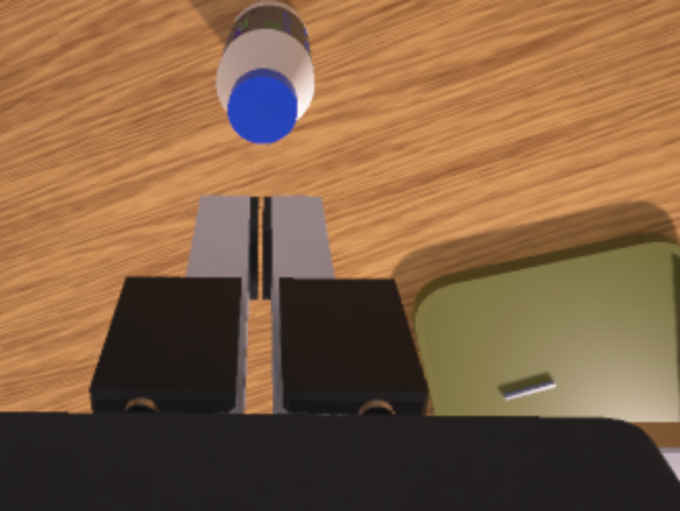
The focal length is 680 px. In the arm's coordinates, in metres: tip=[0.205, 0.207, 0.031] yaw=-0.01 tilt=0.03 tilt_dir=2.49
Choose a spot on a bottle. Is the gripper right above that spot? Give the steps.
Bottle: pixel (265, 71)
Going straight down, the gripper lands at: (269, 93)
Gap right in the image ≈ -0.002 m
Gap up in the image ≈ 0.007 m
Image right, in the arm's axes = (cos(yaw), sin(yaw)) = (cos(-0.01), sin(-0.01)) = (1.000, -0.010)
Image up, in the arm's axes = (-sin(yaw), cos(yaw)) = (0.010, 1.000)
Move = gap right * image right + gap up * image up = -0.002 * (1.000, -0.010) + 0.007 * (0.010, 1.000) = (-0.002, 0.007) m
Goal = tip + move = (0.205, 0.207) + (-0.002, 0.007) = (0.203, 0.214) m
Distance to move = sqrt((-0.002)^2 + 0.007^2) = 0.007 m
Lined up (within 0.02 m)? 0.007 < 0.02, so yes
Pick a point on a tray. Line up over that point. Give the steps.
Tray: pixel (569, 336)
Going straight down, the gripper lands at: (269, 93)
Gap right in the image ≈ 0.211 m
Gap up in the image ≈ -0.215 m
Image right, in the arm's axes = (cos(yaw), sin(yaw)) = (cos(-0.01), sin(-0.01)) = (1.000, -0.010)
Image up, in the arm's axes = (-sin(yaw), cos(yaw)) = (0.010, 1.000)
Move = gap right * image right + gap up * image up = 0.211 * (1.000, -0.010) + (-0.215) * (0.010, 1.000) = (0.209, -0.217) m
Goal = tip + move = (0.205, 0.207) + (0.209, -0.217) = (0.414, -0.010) m
Distance to move = sqrt(0.209^2 + (-0.217)^2) = 0.301 m
Lined up already (within 0.02 m)? 0.301 >= 0.02, so no
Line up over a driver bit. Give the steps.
Driver bit: pixel (530, 389)
Going straight down, the gripper lands at: (269, 93)
Gap right in the image ≈ 0.190 m
Gap up in the image ≈ -0.260 m
Image right, in the arm's axes = (cos(yaw), sin(yaw)) = (cos(-0.01), sin(-0.01)) = (1.000, -0.010)
Image up, in the arm's axes = (-sin(yaw), cos(yaw)) = (0.010, 1.000)
Move = gap right * image right + gap up * image up = 0.190 * (1.000, -0.010) + (-0.260) * (0.010, 1.000) = (0.187, -0.262) m
Goal = tip + move = (0.205, 0.207) + (0.187, -0.262) = (0.392, -0.055) m
Distance to move = sqrt(0.187^2 + (-0.262)^2) = 0.322 m
Lined up already (within 0.02 m)? 0.322 >= 0.02, so no
